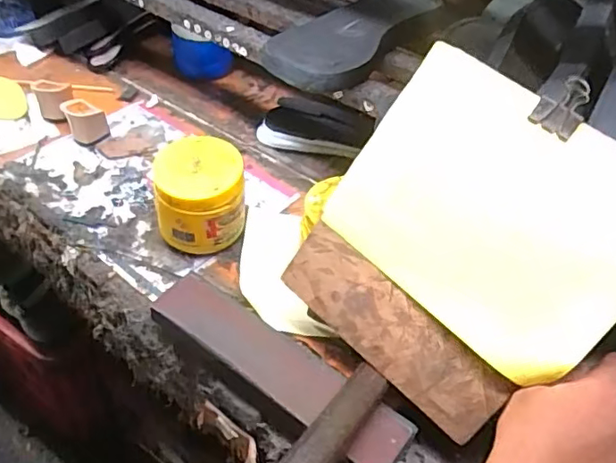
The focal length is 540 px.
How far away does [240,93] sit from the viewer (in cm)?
81.7

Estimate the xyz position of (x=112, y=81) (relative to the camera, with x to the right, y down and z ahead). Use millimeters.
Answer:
(-293, -224, 781)

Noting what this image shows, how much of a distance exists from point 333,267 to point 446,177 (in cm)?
12.2

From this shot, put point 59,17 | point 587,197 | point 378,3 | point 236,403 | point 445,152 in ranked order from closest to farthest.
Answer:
1. point 587,197
2. point 445,152
3. point 236,403
4. point 378,3
5. point 59,17

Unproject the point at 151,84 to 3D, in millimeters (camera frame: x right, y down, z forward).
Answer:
(-234, -220, 786)

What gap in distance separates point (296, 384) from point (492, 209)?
0.705ft

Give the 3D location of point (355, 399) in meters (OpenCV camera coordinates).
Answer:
(0.036, 0.129, 0.433)

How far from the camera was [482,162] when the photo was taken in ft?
1.39

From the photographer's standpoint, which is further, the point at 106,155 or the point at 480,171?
the point at 106,155

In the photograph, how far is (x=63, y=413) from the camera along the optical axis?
3.187ft

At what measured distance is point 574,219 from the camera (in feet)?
1.31

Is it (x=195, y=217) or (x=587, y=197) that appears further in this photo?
(x=195, y=217)

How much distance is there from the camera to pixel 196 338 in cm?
48.7

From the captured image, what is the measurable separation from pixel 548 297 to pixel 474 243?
0.06 m

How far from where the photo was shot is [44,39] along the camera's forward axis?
2.612ft

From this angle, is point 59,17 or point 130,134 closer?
point 130,134

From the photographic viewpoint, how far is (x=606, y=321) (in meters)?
0.38

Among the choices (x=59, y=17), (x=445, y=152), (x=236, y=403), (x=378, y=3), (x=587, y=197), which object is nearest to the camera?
(x=587, y=197)

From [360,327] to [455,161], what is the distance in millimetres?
158

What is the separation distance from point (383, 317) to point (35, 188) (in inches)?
17.04

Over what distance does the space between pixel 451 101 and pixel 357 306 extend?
0.603ft

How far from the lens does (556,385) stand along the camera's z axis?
393 mm

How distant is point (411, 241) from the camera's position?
1.477ft
